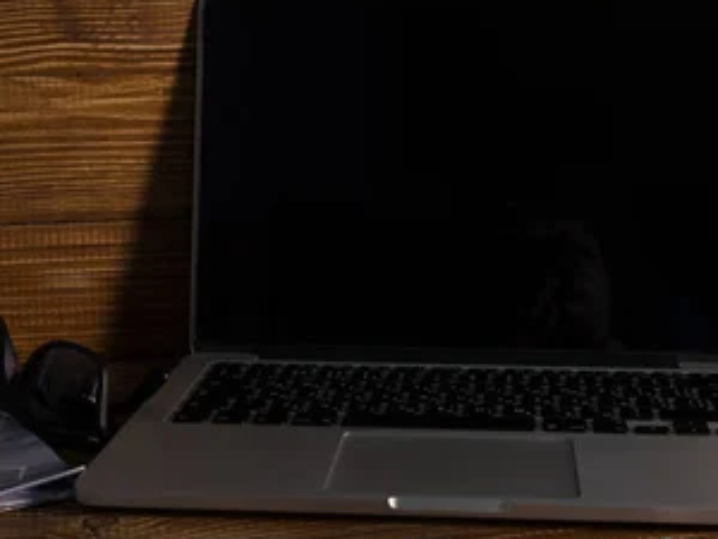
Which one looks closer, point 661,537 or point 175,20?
point 661,537

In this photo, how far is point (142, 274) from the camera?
1.07m

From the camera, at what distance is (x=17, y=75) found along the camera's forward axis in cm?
103

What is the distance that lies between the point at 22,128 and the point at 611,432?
54 cm

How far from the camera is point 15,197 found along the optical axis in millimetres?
1042

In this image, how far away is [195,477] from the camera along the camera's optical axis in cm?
75

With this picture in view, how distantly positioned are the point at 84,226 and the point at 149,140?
91 millimetres

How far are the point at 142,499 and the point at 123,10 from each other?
18.1 inches

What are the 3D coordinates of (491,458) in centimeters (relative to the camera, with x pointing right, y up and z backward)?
(8, -12, -79)

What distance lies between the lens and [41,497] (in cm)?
76

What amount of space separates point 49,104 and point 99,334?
20 cm

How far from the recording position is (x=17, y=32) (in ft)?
3.34

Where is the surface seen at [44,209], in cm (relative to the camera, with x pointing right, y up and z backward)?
(-26, 5, -105)

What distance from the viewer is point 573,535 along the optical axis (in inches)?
27.6

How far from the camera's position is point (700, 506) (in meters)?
0.70

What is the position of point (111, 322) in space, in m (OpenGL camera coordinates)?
(-0.21, -0.04, -1.07)

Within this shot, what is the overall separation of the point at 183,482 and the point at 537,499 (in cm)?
21

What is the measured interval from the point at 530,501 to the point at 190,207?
0.47 meters

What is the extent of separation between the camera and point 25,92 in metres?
1.03

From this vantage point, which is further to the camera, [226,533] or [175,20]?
[175,20]

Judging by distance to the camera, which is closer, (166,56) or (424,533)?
(424,533)
